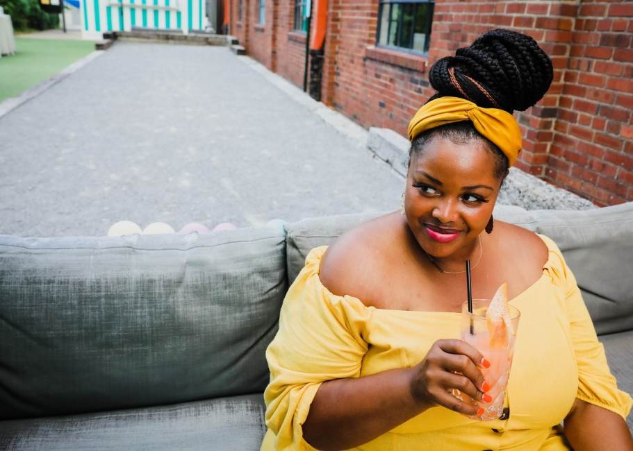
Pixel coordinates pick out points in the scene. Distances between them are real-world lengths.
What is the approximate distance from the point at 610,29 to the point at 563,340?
3011 millimetres

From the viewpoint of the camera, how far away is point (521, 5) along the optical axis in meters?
4.14

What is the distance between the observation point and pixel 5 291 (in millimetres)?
1713

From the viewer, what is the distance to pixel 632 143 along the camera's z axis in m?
3.46

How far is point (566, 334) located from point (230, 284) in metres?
1.09

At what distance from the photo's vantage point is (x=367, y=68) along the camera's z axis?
7.78m

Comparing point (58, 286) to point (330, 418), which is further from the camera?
point (58, 286)

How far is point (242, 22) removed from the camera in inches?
773

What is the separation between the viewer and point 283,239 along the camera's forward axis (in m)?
2.00

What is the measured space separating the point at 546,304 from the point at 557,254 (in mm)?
265

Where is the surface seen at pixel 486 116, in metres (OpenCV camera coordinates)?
(0.41, -0.26, 1.29)

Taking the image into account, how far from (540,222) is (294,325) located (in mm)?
1511

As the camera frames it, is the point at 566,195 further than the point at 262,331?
Yes

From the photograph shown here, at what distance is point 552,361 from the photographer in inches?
54.6

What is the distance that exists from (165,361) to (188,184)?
3.84 metres

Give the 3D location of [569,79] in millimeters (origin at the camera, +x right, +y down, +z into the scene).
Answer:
(1897, -1097, 3992)

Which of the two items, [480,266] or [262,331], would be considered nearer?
[480,266]

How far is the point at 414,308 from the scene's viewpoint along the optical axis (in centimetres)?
136

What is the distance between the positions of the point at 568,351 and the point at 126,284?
1.38 m

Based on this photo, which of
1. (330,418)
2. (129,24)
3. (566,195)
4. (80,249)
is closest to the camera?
(330,418)

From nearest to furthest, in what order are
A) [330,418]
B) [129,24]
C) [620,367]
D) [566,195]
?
[330,418] → [620,367] → [566,195] → [129,24]

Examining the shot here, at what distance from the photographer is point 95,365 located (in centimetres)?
180

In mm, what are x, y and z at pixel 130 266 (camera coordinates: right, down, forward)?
(-640, 143, 1836)
